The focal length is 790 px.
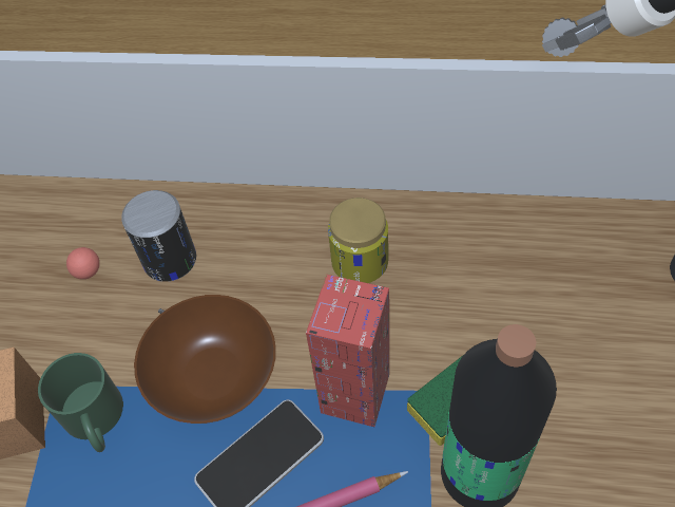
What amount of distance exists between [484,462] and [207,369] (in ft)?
1.248

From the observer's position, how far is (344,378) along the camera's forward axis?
83.1 centimetres

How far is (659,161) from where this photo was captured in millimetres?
1164

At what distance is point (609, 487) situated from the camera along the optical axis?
2.851 ft

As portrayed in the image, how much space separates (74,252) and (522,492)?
633 millimetres

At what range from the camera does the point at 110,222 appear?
1.116 meters

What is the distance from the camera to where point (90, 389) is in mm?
963

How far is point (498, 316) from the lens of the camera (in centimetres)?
99.6

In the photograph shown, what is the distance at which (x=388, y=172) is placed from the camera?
48.98 inches

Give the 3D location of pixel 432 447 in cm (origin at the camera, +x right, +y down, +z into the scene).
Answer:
(10.9, 22.1, 90.5)

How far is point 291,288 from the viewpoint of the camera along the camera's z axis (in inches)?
40.79

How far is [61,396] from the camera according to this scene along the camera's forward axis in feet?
3.097

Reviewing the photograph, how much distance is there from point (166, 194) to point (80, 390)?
263 mm

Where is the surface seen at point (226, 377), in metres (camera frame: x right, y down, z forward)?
(-0.136, 0.151, 0.962)

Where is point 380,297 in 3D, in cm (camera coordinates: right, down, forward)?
(4.2, 4.4, 78.6)
